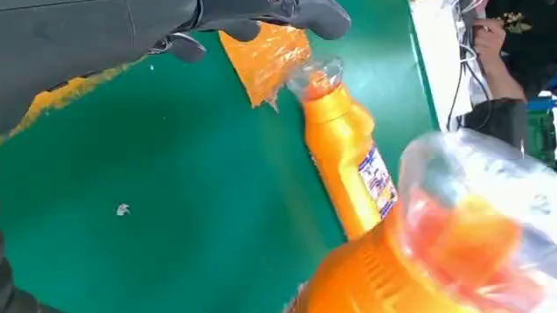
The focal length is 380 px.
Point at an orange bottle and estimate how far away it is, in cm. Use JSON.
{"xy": [339, 122], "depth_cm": 38.3}
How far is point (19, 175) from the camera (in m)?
0.23
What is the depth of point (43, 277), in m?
0.24
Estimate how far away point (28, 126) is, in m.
0.24
